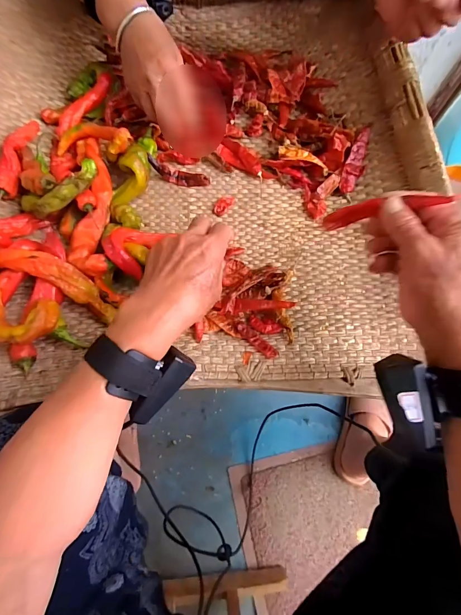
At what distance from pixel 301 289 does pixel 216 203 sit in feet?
0.53

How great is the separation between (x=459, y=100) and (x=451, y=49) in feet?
0.38

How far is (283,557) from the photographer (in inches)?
24.68

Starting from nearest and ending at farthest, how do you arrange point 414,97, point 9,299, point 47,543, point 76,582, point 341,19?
1. point 47,543
2. point 76,582
3. point 9,299
4. point 414,97
5. point 341,19

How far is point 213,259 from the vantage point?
290mm

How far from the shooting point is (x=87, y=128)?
0.42 m

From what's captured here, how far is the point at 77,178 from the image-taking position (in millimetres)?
363

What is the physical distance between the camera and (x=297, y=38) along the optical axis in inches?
21.13

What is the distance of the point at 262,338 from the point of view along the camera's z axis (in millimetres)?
376

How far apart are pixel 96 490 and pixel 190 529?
48.2 cm

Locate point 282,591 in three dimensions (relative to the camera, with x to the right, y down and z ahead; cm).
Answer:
(9.6, 52.9, 60.7)

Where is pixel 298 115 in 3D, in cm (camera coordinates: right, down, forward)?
(10.8, -30.7, 51.9)

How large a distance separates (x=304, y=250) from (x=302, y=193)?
9.5 centimetres

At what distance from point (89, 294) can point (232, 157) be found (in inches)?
11.04

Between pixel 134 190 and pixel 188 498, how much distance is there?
59.1cm

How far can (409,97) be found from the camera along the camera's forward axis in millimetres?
420

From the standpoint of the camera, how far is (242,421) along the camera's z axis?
72.1 centimetres

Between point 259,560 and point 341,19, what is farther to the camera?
point 259,560

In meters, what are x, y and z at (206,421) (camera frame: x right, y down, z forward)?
(-0.052, 0.252, 0.717)

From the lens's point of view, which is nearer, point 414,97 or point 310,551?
point 414,97

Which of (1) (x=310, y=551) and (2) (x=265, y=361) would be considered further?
(1) (x=310, y=551)

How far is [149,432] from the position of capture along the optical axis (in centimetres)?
70.3

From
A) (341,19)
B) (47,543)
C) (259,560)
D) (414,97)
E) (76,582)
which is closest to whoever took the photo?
(47,543)
